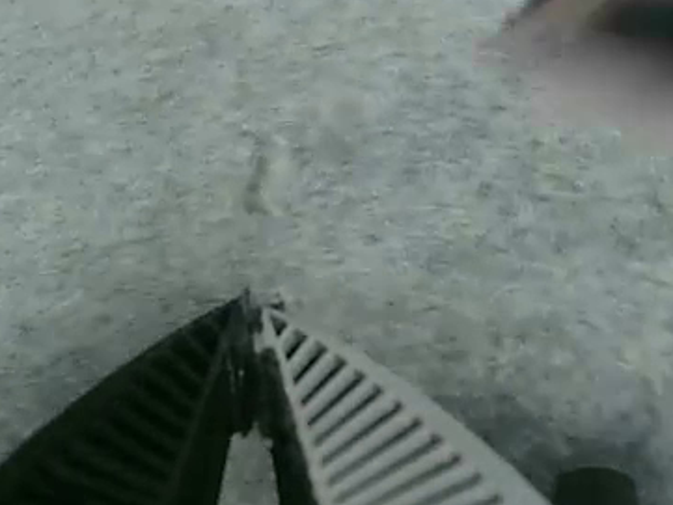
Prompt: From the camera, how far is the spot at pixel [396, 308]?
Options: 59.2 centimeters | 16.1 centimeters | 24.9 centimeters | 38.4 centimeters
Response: 24.9 centimeters

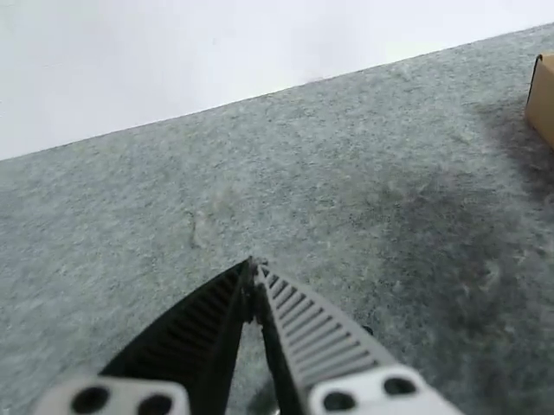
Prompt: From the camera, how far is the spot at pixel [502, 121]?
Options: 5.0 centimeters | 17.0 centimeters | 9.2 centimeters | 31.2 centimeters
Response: 31.2 centimeters

